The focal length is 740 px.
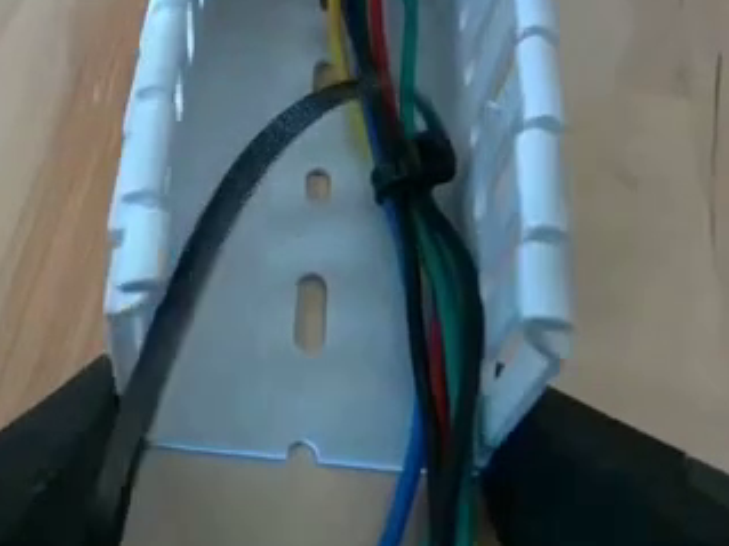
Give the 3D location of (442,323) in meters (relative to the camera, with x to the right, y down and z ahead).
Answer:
(0.011, 0.007, 0.114)

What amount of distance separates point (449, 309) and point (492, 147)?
0.96 inches

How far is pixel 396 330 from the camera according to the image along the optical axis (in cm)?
11.9

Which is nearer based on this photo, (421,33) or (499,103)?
(499,103)

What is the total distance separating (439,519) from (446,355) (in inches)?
0.93

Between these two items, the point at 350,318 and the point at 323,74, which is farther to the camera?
the point at 323,74

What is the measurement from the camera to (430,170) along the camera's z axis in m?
0.124

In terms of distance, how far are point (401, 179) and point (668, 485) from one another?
6.4 cm

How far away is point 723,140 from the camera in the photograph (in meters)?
0.148

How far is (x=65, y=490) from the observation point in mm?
69

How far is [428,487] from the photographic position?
0.104 metres

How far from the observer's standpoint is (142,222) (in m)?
0.083

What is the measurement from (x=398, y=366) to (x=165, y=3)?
0.063m

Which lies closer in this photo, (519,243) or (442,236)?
(519,243)

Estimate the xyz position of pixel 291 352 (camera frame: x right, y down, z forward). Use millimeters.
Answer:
(-12, 12, 115)

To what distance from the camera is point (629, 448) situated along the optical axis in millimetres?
83

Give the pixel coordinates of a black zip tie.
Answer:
[407,163]

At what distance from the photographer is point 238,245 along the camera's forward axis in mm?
122
